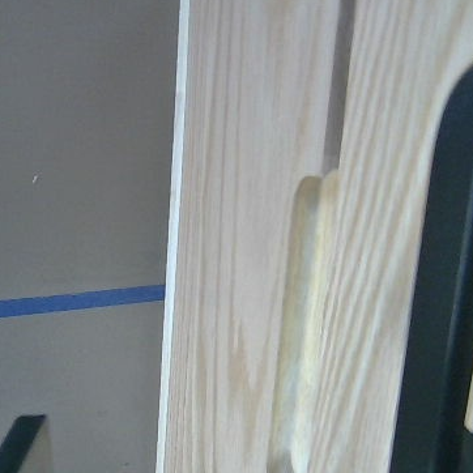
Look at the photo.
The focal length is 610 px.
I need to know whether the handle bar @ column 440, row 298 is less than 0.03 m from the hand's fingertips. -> no
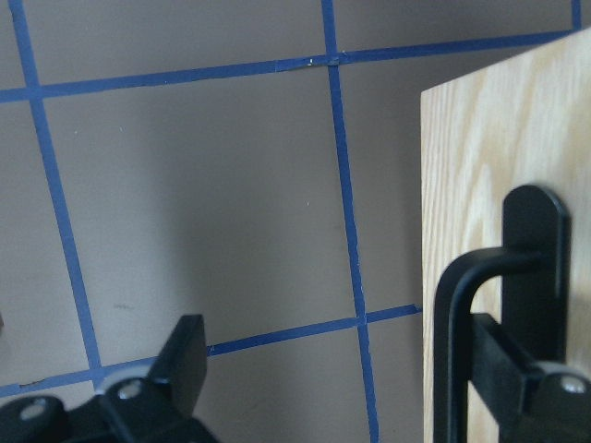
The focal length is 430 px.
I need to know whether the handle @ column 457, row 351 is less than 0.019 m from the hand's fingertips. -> no
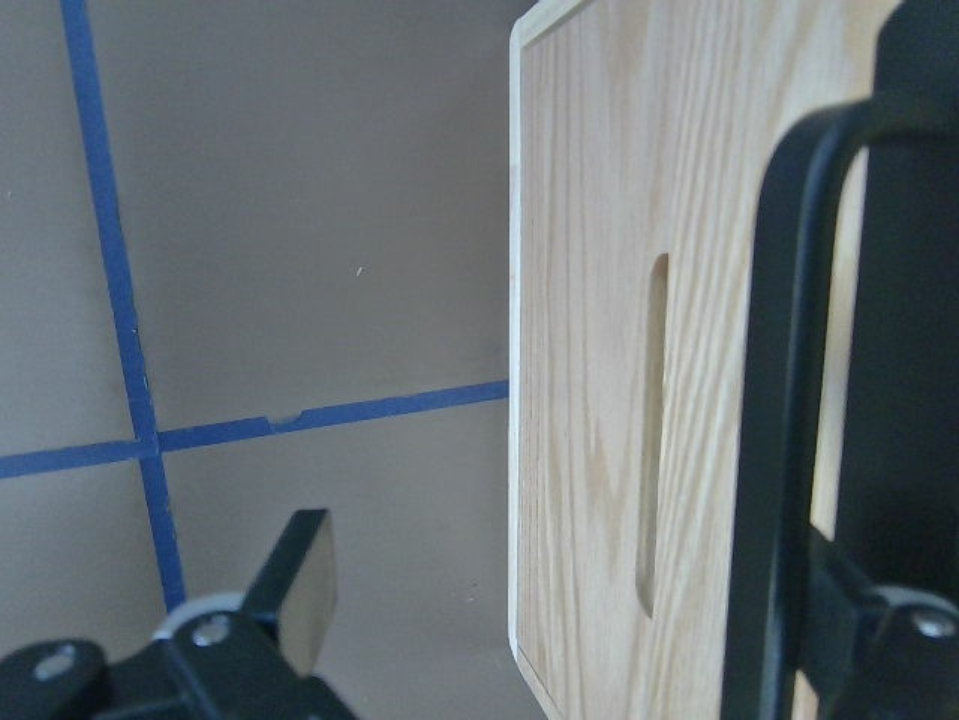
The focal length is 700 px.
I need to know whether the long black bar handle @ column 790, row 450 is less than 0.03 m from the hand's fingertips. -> no
